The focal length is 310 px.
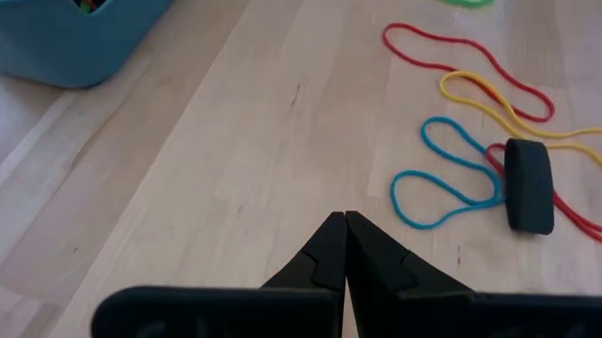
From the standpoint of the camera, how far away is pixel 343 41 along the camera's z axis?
0.270 meters

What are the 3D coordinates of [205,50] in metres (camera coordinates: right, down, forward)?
(-0.080, -0.099, 0.261)

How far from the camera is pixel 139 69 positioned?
24.8cm

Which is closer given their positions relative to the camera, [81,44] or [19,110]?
[81,44]

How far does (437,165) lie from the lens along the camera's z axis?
21.0 cm

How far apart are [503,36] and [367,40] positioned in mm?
126

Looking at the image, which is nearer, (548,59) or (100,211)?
(100,211)

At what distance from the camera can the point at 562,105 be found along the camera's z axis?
0.239 meters

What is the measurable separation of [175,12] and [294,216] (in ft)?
0.740

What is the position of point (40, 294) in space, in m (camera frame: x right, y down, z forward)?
(-0.138, 0.067, 0.165)

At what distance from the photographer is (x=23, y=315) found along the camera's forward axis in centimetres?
16.0

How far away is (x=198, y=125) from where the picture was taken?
0.222 meters

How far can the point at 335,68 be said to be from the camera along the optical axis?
254 mm

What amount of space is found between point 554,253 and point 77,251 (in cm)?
27.9

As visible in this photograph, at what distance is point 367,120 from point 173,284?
16.6 centimetres

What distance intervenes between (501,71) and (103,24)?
303mm

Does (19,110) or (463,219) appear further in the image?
(19,110)

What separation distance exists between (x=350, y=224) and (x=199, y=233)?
0.119 m

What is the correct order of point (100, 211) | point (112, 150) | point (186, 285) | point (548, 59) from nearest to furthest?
point (186, 285)
point (100, 211)
point (112, 150)
point (548, 59)

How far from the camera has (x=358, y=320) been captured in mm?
84

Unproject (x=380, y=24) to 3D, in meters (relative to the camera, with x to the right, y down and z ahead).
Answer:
(0.072, -0.132, 0.283)

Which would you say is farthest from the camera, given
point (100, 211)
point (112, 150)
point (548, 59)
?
point (548, 59)

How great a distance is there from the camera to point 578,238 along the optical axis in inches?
7.32
